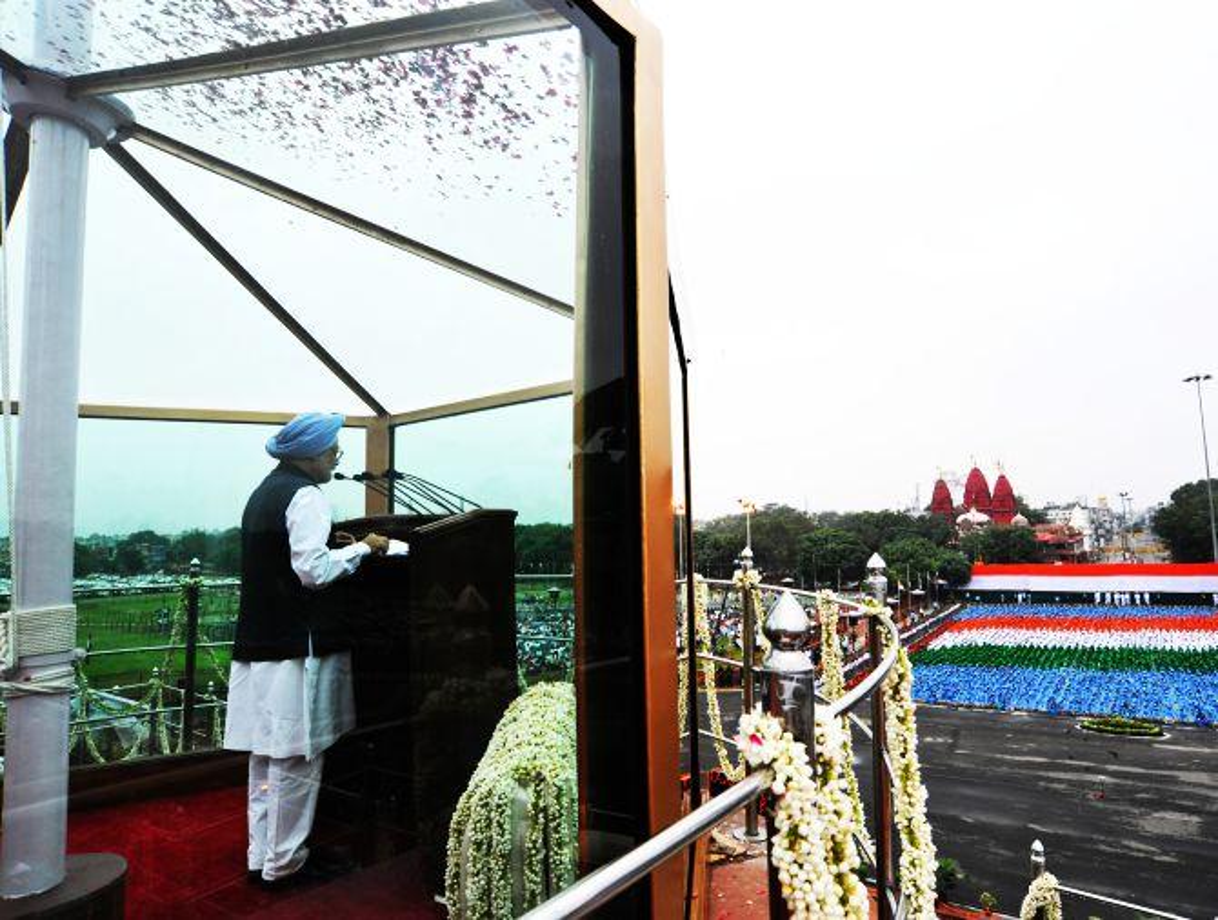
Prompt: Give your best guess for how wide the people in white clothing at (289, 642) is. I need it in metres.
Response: approx. 0.42 m

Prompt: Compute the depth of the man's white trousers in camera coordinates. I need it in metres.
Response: approx. 3.04 m

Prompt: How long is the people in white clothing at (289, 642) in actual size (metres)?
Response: approx. 1.75 m

